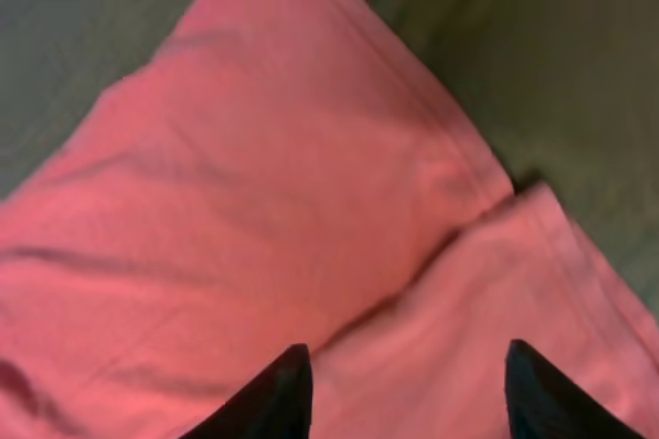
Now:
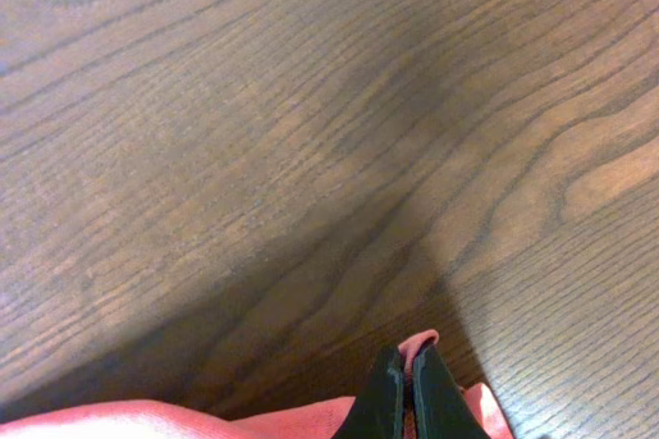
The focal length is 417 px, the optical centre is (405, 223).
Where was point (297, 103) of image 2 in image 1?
out of view
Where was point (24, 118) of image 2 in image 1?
out of view
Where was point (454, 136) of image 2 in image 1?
out of view
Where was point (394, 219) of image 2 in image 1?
out of view
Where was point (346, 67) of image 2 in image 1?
out of view
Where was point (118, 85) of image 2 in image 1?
out of view
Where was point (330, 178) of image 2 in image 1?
out of view
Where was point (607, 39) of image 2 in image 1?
out of view
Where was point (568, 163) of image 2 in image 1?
out of view
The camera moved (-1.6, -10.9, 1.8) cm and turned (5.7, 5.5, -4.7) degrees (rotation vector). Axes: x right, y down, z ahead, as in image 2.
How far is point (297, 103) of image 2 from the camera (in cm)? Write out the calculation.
Match in image 1: out of view, so can't triangulate
Estimated depth ≈ 22.7 cm
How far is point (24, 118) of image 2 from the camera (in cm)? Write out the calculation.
Match in image 1: out of view, so can't triangulate
Estimated depth ≈ 24.4 cm
